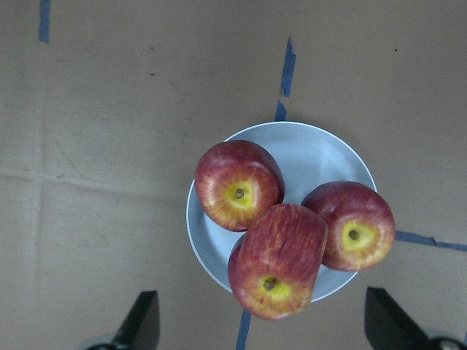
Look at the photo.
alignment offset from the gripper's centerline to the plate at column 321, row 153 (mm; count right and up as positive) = [70, 64]
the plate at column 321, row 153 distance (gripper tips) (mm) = 193
